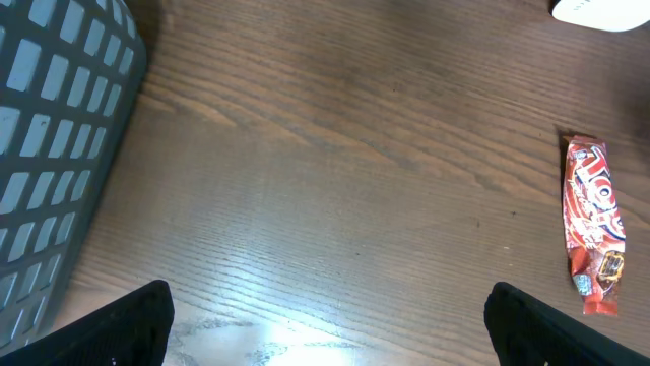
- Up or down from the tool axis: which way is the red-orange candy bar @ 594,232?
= down
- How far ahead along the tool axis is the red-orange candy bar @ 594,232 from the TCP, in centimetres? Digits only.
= 19.7
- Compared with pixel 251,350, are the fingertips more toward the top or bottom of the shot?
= Top.
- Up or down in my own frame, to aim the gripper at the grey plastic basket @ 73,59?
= up
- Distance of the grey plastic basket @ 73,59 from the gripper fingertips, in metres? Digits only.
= 0.221
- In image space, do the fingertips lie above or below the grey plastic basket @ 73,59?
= Below.
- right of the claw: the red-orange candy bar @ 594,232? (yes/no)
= Yes.
